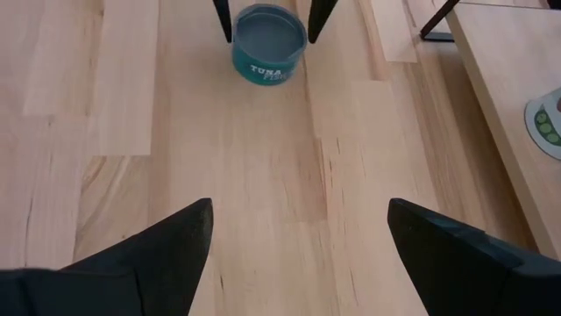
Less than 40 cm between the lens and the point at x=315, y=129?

Yes.

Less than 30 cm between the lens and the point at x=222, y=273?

Yes.

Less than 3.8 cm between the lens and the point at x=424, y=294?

No.

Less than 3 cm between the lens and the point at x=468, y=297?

No.

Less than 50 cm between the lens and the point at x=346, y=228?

Yes.

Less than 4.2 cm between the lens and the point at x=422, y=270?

No.

